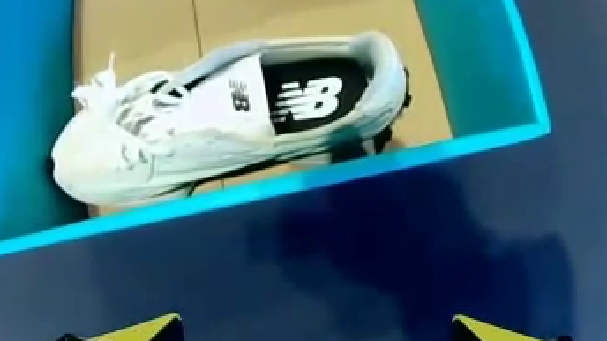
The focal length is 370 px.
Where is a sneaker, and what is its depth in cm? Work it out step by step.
Position in the image: (224, 115)
Opposite edges: (220, 50), (236, 173)
Span in the image = √((236 - 220)² + (173 - 50)²) = 124 px
Real span ≈ 8.0 cm
Distance = focal length × real span / span in the image = 370 × 8.0 / 124 = 23.9 cm
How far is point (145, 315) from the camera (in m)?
0.317
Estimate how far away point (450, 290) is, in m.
0.322
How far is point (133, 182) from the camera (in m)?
0.245
